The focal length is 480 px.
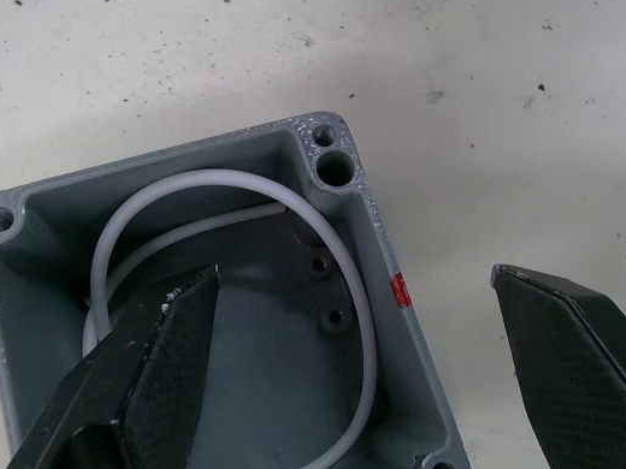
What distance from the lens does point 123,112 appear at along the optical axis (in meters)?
0.13

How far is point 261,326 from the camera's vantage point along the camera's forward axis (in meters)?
0.12

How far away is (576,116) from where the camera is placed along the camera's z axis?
0.14 metres

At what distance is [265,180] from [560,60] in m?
0.11

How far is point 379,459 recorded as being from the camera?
0.337 feet

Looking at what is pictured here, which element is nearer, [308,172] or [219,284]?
[308,172]

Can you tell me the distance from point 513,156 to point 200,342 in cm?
10.0

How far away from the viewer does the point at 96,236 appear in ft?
0.35

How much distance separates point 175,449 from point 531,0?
16.3cm

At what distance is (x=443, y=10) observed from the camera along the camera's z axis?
14.8 cm

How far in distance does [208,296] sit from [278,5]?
92 mm

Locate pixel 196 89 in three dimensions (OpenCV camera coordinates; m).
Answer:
(-0.032, -0.040, 0.131)

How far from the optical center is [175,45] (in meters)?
0.13

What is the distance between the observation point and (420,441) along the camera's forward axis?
91mm

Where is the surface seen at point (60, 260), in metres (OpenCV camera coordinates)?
(-0.053, 0.005, 0.099)

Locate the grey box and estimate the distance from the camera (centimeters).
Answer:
(228, 351), 11.8 centimeters

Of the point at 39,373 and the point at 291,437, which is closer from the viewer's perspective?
the point at 39,373
